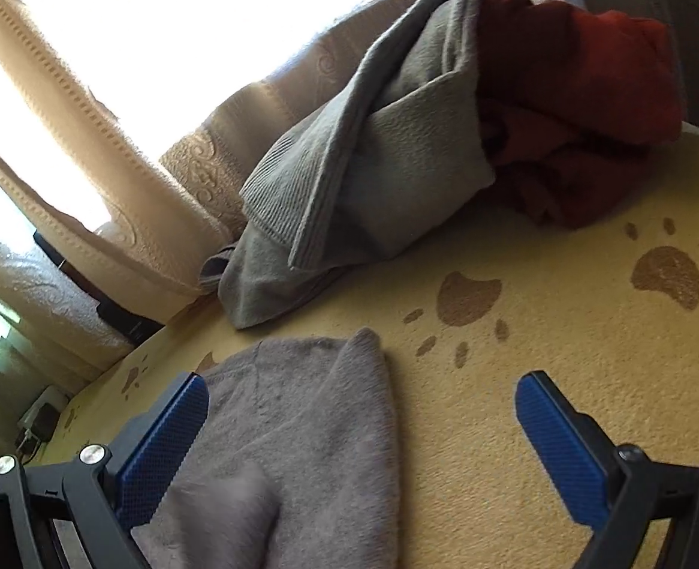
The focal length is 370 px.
what depth is the surface at <123, 147> at
In m, please. Leave out the unit. -> 0.275
Check whether the distance from the camera to the surface at <178, 137> exceeds 0.7 meters. (Y/N) -> N.
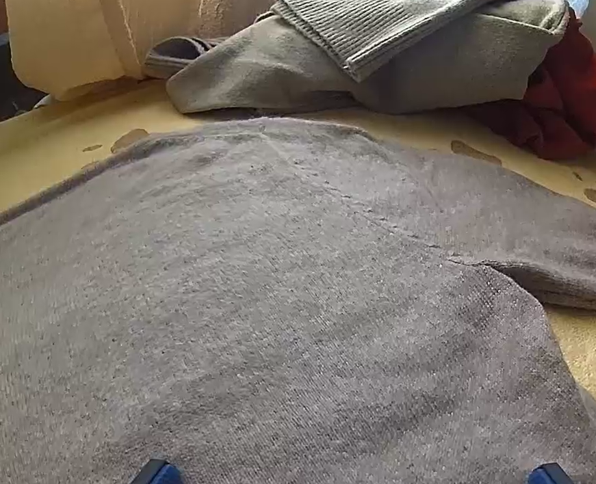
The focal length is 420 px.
what depth is the surface at <324, 427> at
In m, please. Leave out the unit. -> 0.112
Check whether the distance from the camera to the surface at <76, 348> exceeds 0.09 meters. (Y/N) -> Y.
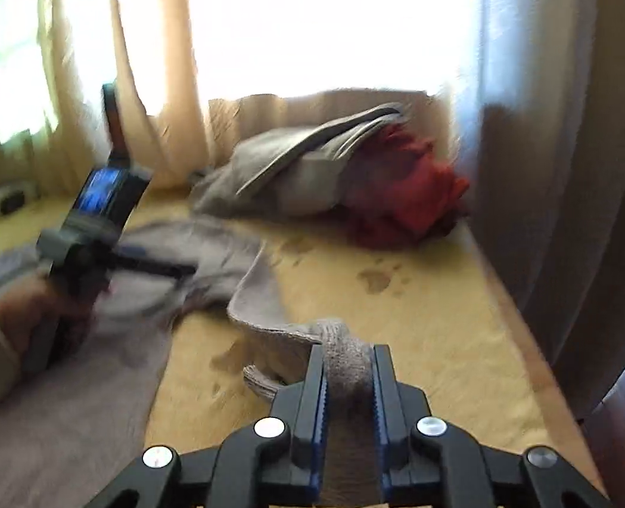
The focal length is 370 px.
what depth is the surface at <261, 76> at
In m, please. Leave out the unit. -> 0.570
Check whether the distance from the camera to the surface at <317, 368> exceeds 0.2 meters. (Y/N) -> N.
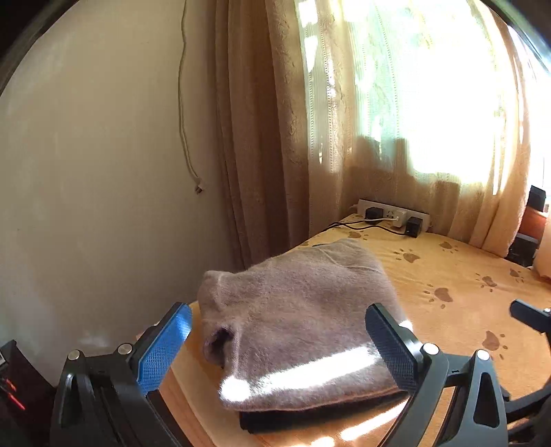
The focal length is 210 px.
what depth is the surface at <154, 367> at
In m, please. Leave out the unit. -> 0.064
Check whether the distance from the camera to the surface at <112, 223> exceeds 1 meter. (Y/N) -> N.
